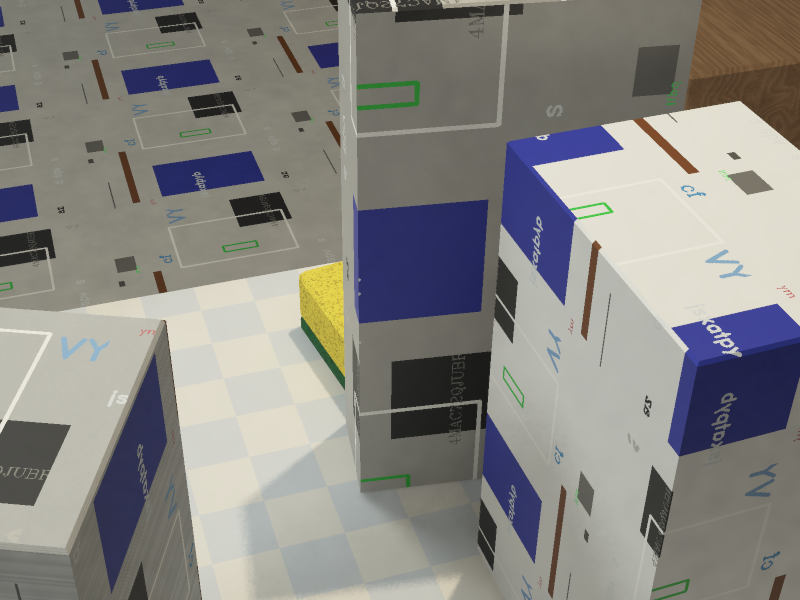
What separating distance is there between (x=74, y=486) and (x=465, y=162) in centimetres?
18.2

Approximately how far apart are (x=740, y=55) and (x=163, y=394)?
101.3cm

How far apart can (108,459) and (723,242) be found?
0.486ft

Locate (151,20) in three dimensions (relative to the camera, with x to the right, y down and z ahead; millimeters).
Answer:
(-534, -601, 2671)

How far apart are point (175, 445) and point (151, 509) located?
19mm

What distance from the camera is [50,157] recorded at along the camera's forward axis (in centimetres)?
220.9

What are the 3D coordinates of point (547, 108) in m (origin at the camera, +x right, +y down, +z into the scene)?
(0.042, -0.055, 0.355)

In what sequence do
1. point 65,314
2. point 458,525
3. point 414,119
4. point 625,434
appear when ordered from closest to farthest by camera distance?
point 65,314 → point 625,434 → point 414,119 → point 458,525

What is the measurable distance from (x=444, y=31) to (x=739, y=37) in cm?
93.3

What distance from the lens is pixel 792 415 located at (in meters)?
0.271

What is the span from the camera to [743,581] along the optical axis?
0.304 m

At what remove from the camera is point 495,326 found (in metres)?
0.357

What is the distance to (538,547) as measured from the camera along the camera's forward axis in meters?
0.359

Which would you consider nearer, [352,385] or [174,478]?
[174,478]

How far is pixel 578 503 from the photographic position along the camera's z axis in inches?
12.76

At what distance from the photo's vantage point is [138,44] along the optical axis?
257.6 centimetres

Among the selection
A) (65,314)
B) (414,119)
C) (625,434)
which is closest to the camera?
(65,314)

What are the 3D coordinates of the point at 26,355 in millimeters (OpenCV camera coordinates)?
(-72, 11, 239)

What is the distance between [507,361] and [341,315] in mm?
130

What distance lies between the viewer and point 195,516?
42.7 centimetres

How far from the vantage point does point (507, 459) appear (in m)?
0.370

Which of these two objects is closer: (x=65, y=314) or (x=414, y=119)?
(x=65, y=314)
